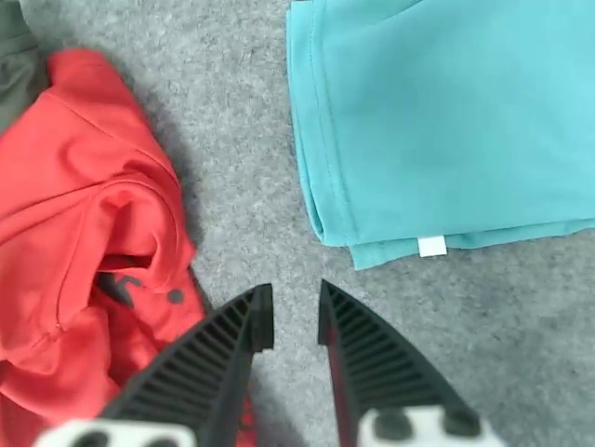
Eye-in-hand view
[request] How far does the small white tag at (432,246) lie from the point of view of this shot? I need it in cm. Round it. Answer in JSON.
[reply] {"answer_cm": 22}
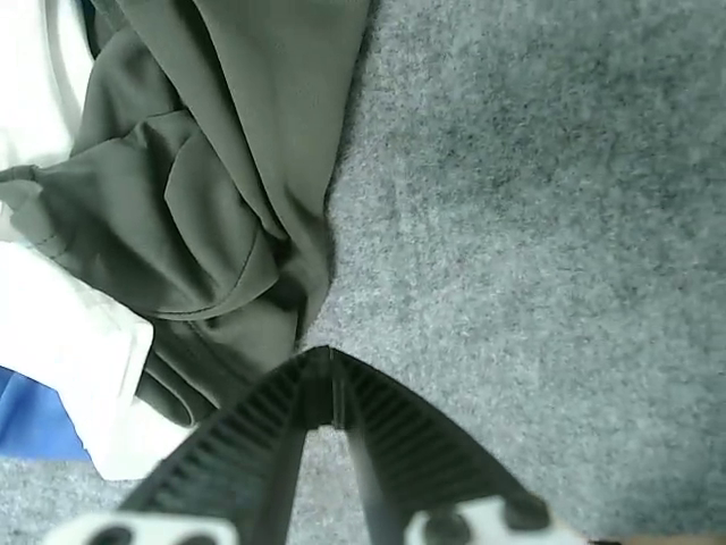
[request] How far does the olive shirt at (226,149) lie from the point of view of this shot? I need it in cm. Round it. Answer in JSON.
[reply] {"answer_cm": 18}
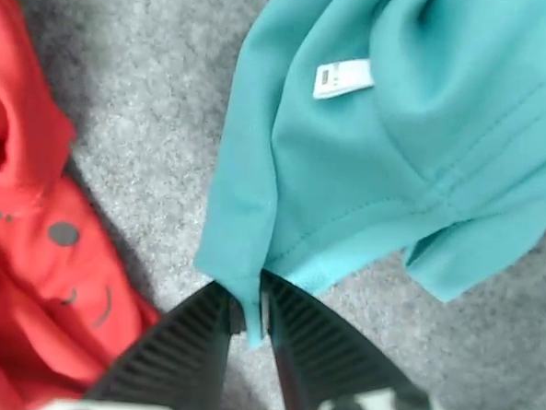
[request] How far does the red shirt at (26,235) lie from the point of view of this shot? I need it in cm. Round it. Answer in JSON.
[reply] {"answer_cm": 14}
